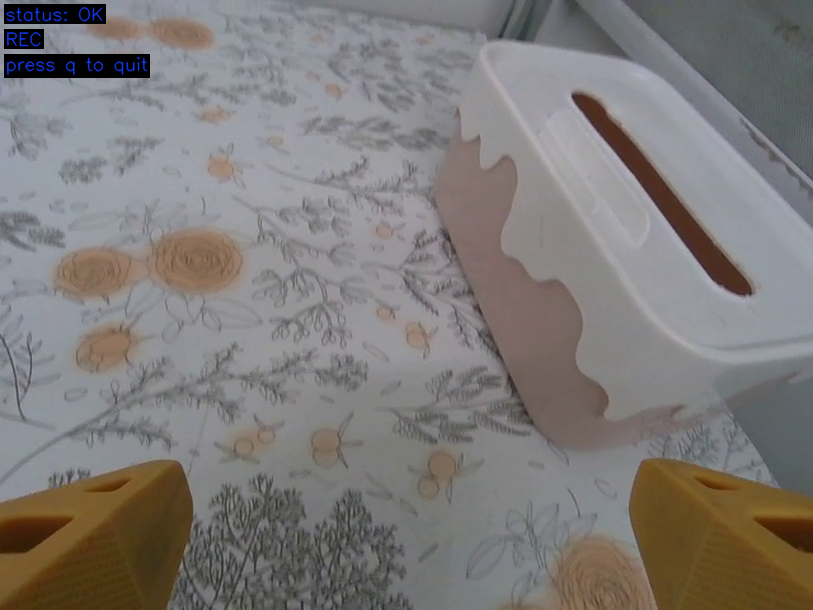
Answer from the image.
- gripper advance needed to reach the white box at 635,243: 4 inches
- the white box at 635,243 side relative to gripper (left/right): right
